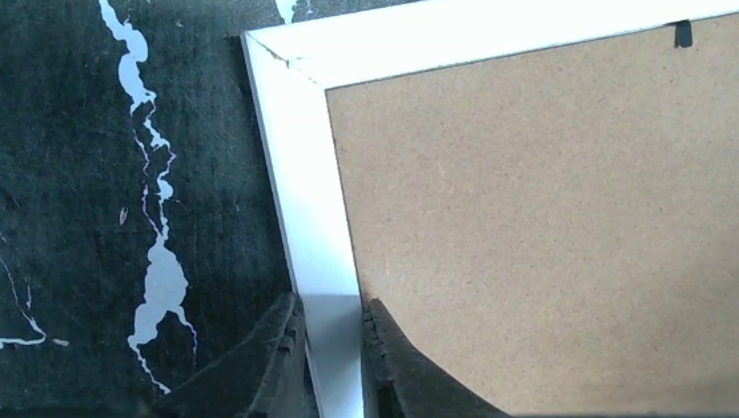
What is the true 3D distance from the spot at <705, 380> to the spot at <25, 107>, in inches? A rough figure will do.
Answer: It comes to 8 in.
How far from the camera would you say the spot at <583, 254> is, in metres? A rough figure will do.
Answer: 0.17 m, roughly.
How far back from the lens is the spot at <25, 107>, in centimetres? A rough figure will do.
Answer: Roughly 13 cm.
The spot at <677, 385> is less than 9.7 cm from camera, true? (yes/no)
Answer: no
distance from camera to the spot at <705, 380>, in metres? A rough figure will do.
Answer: Its depth is about 0.19 m.
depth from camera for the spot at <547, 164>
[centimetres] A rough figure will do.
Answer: That's 16 cm.
